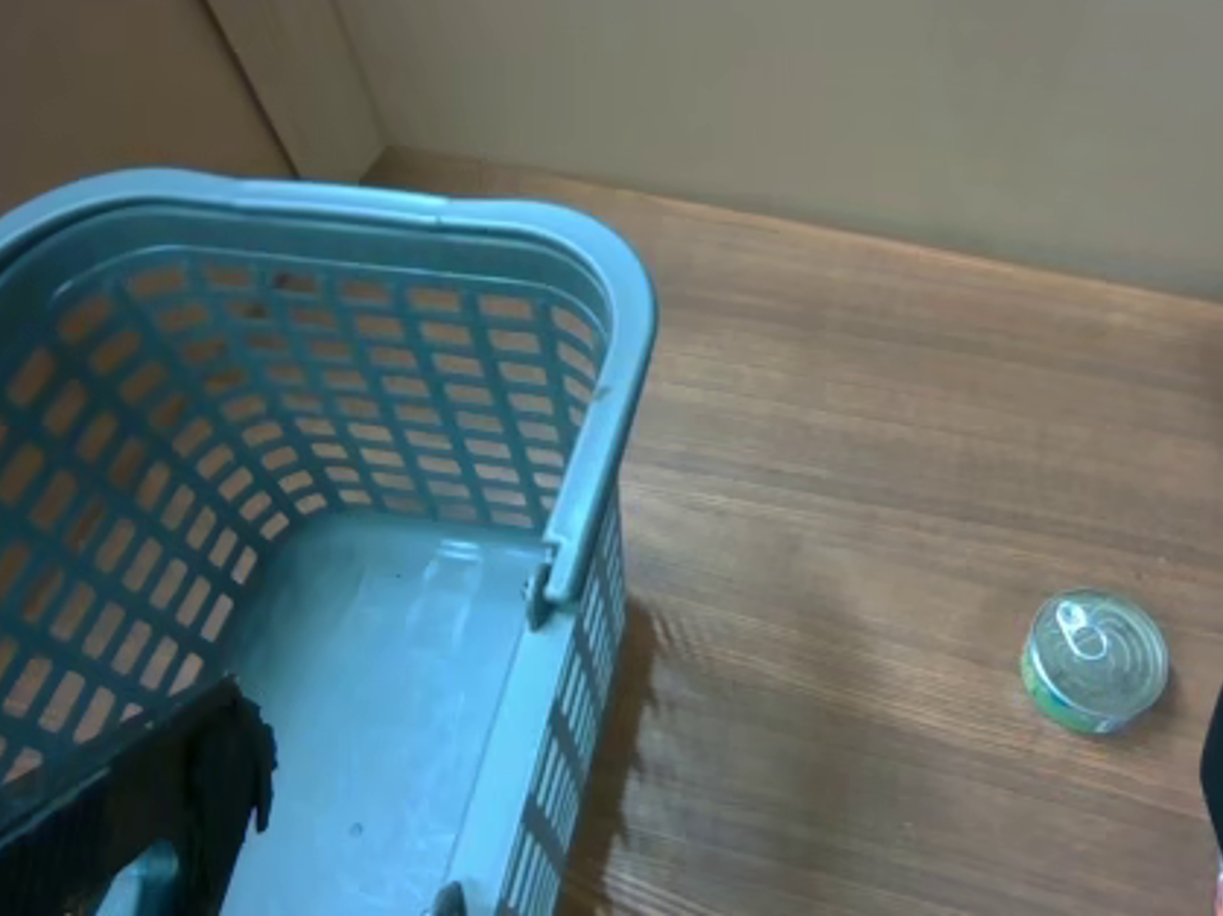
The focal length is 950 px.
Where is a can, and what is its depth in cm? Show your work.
Position in the image: (1093, 669)
Opposite edges: (1026, 645), (1164, 680)
Apparent size = sqrt((1164 - 1026)^2 + (680 - 645)^2) = 142 px
Actual size ≈ 7.6 cm
Depth = focal length * actual size / apparent size = 950 * 7.6 / 142 = 50.8 cm
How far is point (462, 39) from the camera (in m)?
0.765
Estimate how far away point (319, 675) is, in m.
0.548
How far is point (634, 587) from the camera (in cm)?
60.6
